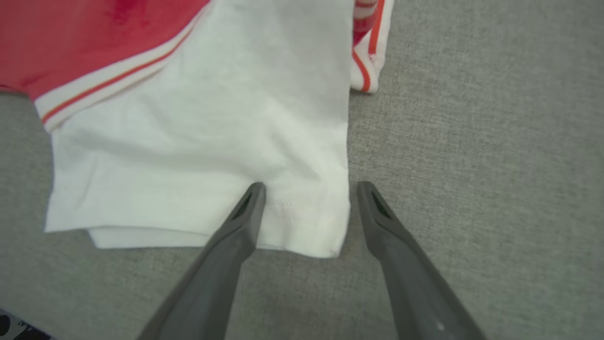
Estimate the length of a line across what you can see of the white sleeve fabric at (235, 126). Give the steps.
True size ≈ 12.2 cm
Edges: (62, 123), (346, 128)
Apparent size = √((346 − 62)² + (128 − 123)²) = 284 px
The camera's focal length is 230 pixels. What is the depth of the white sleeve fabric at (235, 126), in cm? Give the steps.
Distance = focal length × true size ÷ apparent size = 230 × 12.2 ÷ 284 = 9.9 cm
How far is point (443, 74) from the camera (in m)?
0.104
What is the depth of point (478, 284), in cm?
8.7
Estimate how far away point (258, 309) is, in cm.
9.4
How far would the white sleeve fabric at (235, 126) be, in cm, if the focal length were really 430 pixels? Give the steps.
Distance = focal length × true size ÷ apparent size = 430 × 12.2 ÷ 284 = 18.5 cm
